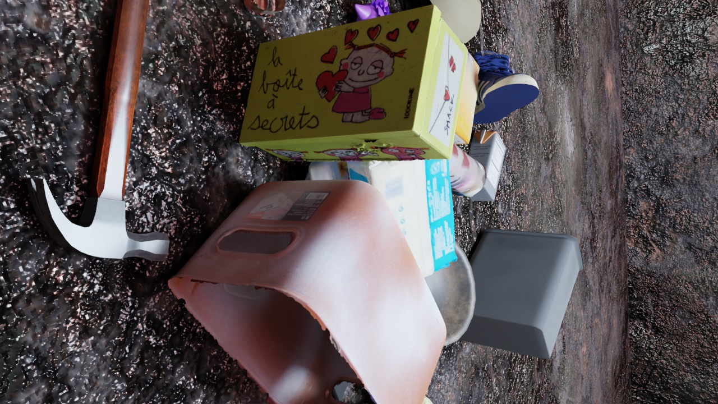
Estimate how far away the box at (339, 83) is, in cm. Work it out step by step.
Endpoints: (250, 86), (461, 86)
Real size ≈ 21.3 cm
Apparent size = 461 - 250 = 211 px
Focal length ≈ 510 px
Distance = focal length × real size / apparent size = 510 × 21.3 / 211 = 51.5 cm
